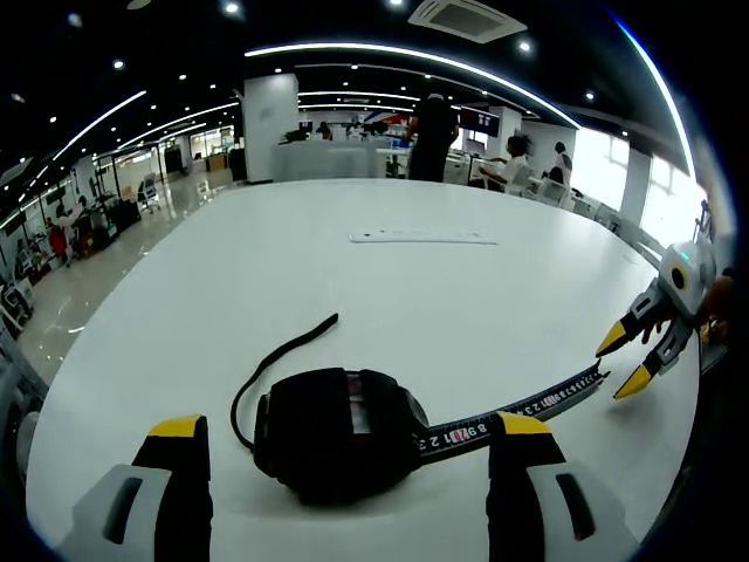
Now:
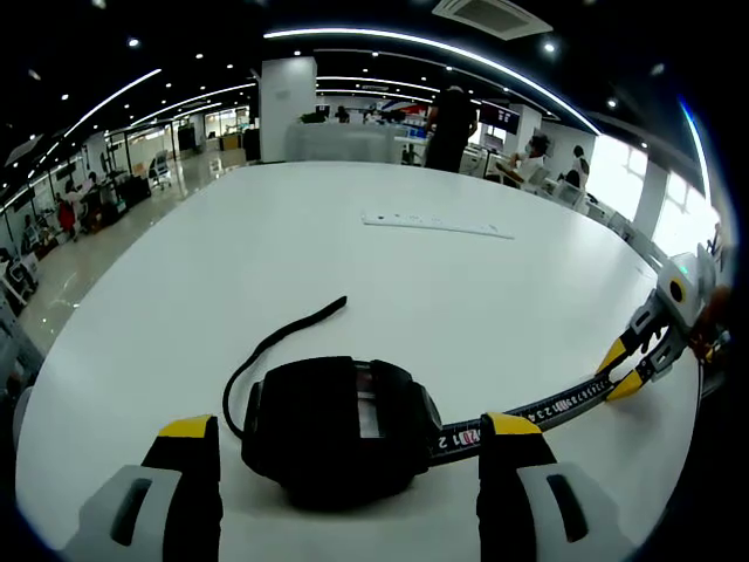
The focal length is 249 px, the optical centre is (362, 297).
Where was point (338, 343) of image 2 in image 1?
[334, 357]
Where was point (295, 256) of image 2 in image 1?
[288, 278]
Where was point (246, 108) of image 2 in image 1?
[230, 127]
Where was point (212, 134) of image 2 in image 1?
[198, 155]
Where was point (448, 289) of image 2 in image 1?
[435, 299]
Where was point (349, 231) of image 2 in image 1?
[337, 249]
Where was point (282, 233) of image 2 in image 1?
[274, 255]
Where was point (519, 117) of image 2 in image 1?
[499, 119]
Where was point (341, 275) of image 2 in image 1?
[331, 293]
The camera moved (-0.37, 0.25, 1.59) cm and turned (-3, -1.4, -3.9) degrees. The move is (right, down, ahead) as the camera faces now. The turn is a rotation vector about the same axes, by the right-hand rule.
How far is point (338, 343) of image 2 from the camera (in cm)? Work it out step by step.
In image 1: (334, 357)
Lens distortion: small
Corrected for the turn = (334, 357) rotated by (3, 1.4, 3.9) degrees = (337, 341)
Parallax in y = 341 - 343 = -2 px, too small to triangulate
Depth by eye ≈ 20.2 cm
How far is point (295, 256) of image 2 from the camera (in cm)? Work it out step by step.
In image 1: (288, 278)
Lens distortion: small
Corrected for the turn = (288, 278) rotated by (3, 1.4, 3.9) degrees = (296, 260)
Parallax in y = 260 - 256 = 4 px, too small to triangulate
Depth by eye ≈ 29.9 cm
